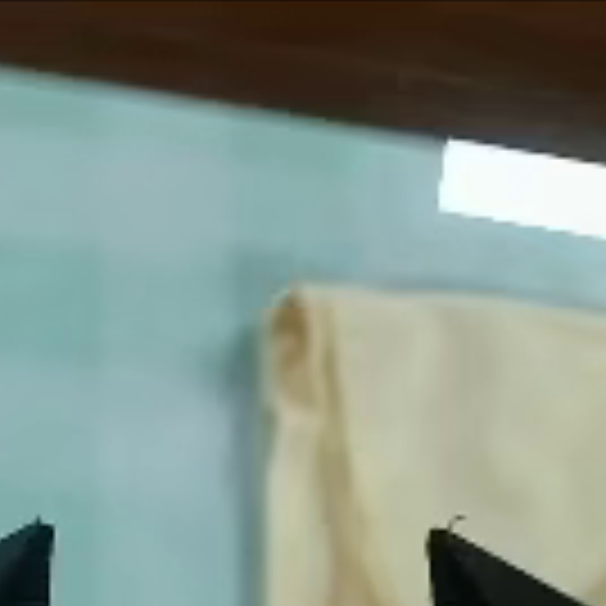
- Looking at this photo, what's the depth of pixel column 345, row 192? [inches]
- 13.8 inches, roughly.
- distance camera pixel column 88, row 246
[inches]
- It's roughly 12.4 inches from the lens.
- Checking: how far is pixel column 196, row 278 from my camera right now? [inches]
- The camera is 12.7 inches from pixel column 196, row 278.
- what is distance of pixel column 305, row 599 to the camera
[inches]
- Roughly 11.4 inches from the viewpoint.
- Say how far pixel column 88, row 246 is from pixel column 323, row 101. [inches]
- Just about 3.9 inches.
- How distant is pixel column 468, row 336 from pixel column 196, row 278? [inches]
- approx 3.4 inches
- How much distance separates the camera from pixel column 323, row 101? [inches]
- It's about 14.4 inches away.
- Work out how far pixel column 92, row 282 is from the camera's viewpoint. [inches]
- Maybe 12.2 inches.
